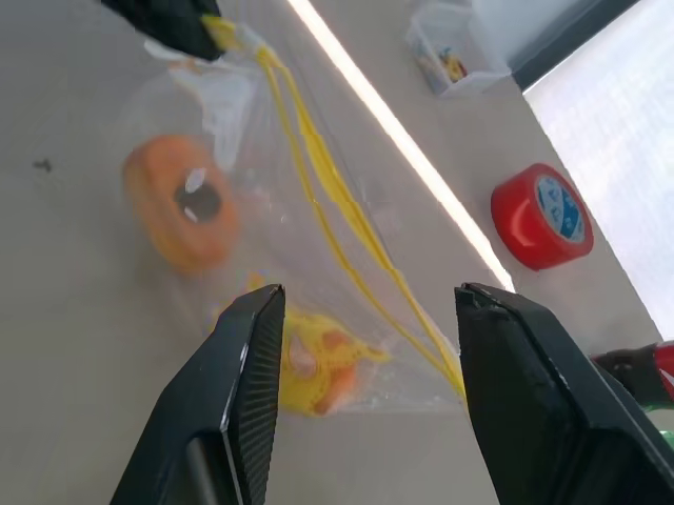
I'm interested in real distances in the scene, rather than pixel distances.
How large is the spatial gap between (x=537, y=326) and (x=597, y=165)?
0.900m

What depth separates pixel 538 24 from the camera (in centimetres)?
84.4

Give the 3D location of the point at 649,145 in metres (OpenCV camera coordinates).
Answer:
(0.581, -0.196, 0.738)

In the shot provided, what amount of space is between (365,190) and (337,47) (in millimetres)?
176

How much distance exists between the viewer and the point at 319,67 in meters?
0.397

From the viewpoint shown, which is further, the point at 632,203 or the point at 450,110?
the point at 632,203

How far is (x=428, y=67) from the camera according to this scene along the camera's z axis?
0.500m

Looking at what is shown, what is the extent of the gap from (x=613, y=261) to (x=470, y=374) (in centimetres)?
64.4

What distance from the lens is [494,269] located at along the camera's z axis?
0.428 metres

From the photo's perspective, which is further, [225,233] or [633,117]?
[633,117]

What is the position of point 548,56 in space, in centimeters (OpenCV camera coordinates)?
(45.1, -40.7, 83.9)

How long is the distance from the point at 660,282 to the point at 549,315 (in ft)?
2.882

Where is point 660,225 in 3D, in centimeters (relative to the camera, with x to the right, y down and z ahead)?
(59.9, -5.1, 73.5)

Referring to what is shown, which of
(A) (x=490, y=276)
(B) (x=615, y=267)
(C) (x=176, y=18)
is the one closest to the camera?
(C) (x=176, y=18)

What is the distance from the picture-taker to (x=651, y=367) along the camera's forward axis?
40.1 cm

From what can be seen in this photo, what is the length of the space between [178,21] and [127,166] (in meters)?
0.098

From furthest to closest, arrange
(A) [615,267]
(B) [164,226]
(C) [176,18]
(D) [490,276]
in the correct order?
(A) [615,267] → (D) [490,276] → (B) [164,226] → (C) [176,18]

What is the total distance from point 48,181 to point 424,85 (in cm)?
41.4

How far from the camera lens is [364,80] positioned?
0.432 m

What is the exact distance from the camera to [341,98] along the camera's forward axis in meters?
0.398

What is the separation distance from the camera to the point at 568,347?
6.6 cm

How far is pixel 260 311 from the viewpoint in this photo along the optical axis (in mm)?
80
